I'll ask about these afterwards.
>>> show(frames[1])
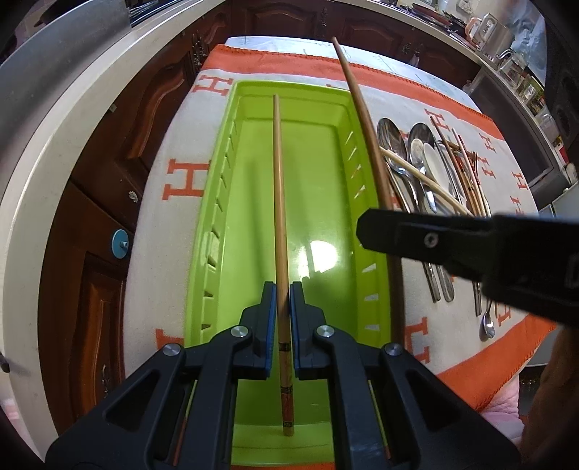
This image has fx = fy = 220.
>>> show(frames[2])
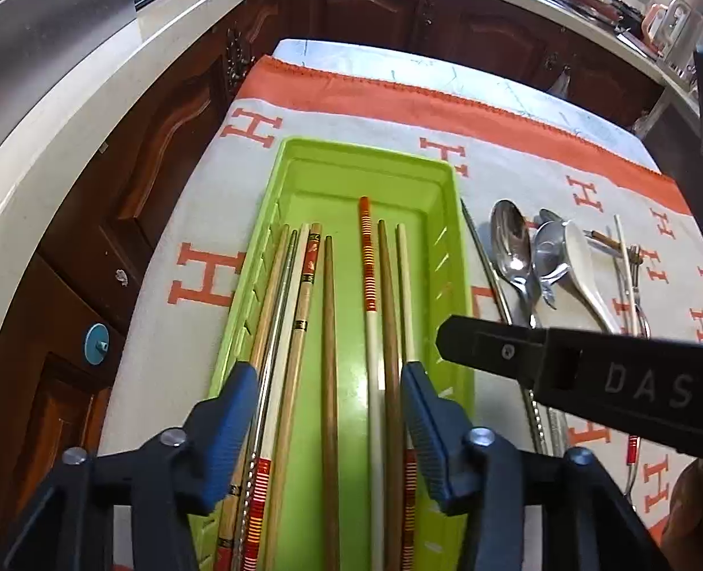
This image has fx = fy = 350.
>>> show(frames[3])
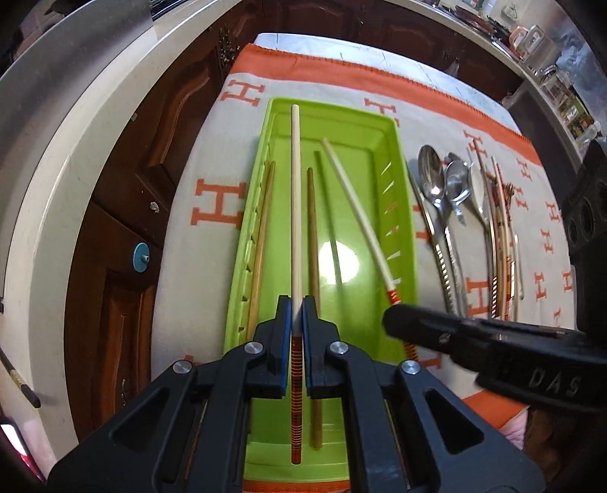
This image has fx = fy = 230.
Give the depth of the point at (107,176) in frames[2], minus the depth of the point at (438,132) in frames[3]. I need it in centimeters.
-3.6 cm
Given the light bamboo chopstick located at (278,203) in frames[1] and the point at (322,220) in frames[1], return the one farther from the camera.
the point at (322,220) in frames[1]
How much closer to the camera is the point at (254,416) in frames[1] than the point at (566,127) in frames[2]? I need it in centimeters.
28.3 cm
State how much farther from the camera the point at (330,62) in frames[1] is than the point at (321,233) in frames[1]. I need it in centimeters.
12.2 cm
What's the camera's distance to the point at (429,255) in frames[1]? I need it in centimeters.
6.2 cm
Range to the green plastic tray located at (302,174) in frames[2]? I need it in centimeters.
24.0 cm
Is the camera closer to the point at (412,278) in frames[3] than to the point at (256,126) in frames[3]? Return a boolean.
true
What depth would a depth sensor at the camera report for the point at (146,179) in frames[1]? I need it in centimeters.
28.2 cm
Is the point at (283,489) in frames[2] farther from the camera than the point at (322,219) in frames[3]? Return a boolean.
false
